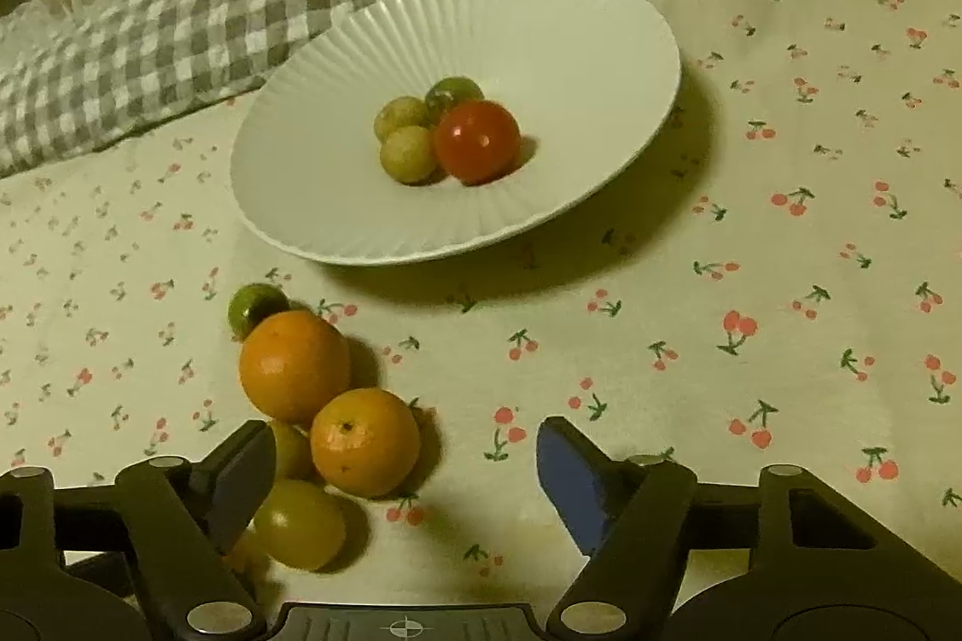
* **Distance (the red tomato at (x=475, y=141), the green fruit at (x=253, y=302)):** 11.0 cm
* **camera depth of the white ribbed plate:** 28.7 cm
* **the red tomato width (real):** 3.6 cm
